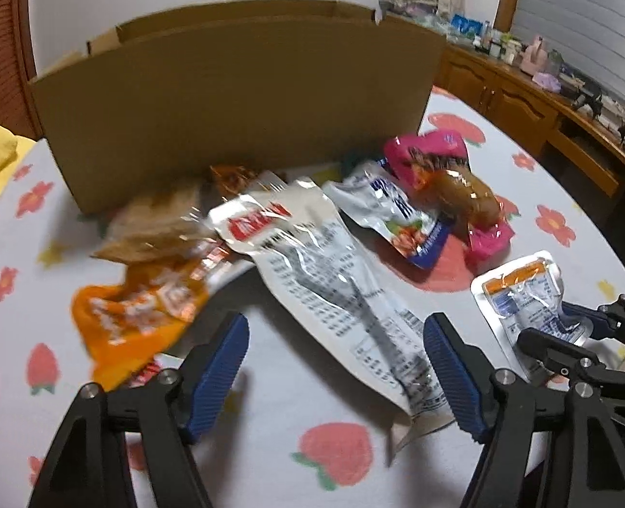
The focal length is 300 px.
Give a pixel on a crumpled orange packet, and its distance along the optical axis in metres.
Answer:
(133,309), 0.122 metres

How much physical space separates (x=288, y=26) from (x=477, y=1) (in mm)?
2119

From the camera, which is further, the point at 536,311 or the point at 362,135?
the point at 362,135

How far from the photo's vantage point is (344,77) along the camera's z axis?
178 millimetres

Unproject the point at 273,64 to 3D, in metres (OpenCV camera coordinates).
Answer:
(-0.027, -0.117, 0.155)

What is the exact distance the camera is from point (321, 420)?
124mm

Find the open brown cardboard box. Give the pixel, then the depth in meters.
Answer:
(238, 106), 0.173 meters

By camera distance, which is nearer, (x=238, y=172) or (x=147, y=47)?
(x=147, y=47)

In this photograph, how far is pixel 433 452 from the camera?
0.367 feet

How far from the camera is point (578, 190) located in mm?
1040

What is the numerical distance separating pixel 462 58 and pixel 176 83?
1.610 m

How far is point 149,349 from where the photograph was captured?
115 mm

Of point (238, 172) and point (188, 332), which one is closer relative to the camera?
point (188, 332)

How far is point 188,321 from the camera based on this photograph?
0.129m

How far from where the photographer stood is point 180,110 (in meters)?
0.160

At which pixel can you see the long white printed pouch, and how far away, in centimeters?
(334,285), 14.5 centimeters

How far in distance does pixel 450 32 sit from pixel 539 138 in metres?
0.921

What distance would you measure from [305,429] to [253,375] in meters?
0.036

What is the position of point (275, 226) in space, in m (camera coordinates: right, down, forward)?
(-0.021, -0.015, 0.167)

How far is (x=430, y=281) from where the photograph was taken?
174 millimetres
